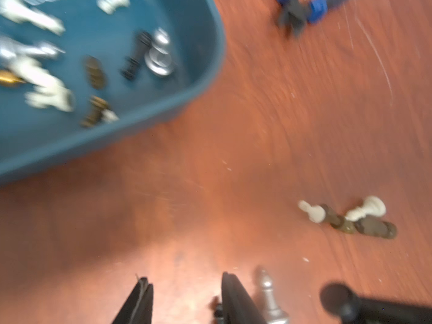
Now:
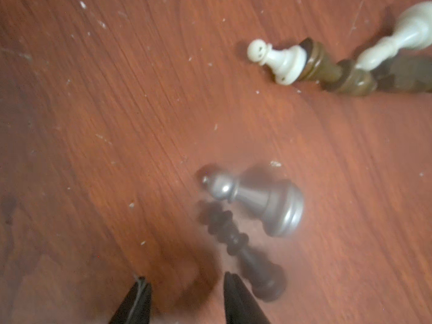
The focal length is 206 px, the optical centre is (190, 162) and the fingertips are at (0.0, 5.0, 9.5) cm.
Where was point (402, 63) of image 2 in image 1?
[367, 221]
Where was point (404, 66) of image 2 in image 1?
[368, 223]
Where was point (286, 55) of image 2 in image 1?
[316, 209]
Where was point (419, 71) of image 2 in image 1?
[375, 226]
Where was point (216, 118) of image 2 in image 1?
[279, 231]
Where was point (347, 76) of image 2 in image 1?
[343, 223]
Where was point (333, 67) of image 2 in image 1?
[335, 217]
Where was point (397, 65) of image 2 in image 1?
[365, 222]
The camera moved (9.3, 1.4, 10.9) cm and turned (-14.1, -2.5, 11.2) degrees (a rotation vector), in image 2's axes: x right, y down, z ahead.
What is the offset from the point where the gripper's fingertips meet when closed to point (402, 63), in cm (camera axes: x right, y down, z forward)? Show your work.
Match in image 1: (367, 221)
Lens distortion: small, but non-square pixels can throw off triangulation
Estimated depth ~ 10.2 cm
Right of the camera ~ 10.6 cm
Down from the camera ~ -4.6 cm
Offset = (right, down, depth) - fingertips = (10.6, -4.6, 10.2) - (0.0, 5.0, 9.5) = (10.6, -9.6, 0.7) cm
Between the fingers? no
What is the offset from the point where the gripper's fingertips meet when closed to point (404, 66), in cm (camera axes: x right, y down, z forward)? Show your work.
Match in image 1: (368, 223)
Lens distortion: small, but non-square pixels can throw off triangulation
Estimated depth ~ 10.1 cm
Right of the camera ~ 10.5 cm
Down from the camera ~ -4.5 cm
Offset = (right, down, depth) - fingertips = (10.5, -4.5, 10.1) - (0.0, 5.0, 9.5) = (10.5, -9.5, 0.6) cm
Between the fingers? no
